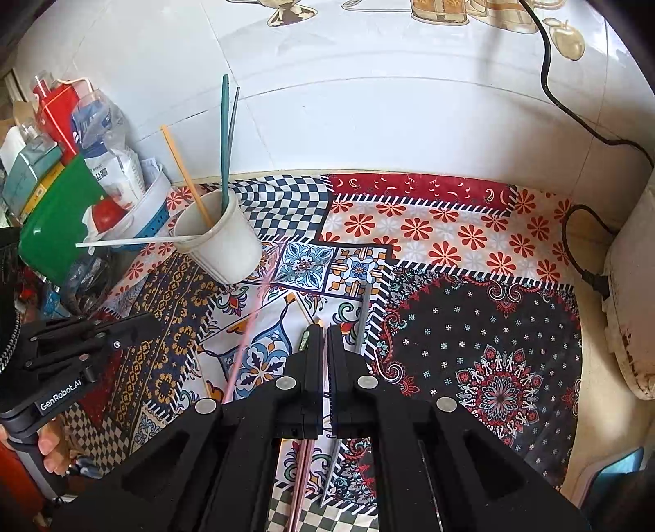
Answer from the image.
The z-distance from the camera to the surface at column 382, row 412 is 6.3 cm.
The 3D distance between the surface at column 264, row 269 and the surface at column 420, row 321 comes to 20.0 cm.
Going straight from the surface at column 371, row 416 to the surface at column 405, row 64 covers 28.3 cm.
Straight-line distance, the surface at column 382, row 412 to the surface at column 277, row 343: 21.3 cm.
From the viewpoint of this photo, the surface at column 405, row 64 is 17.9 cm away.
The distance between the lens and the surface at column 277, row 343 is 26.3 cm.
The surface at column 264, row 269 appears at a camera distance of 32.2 cm.
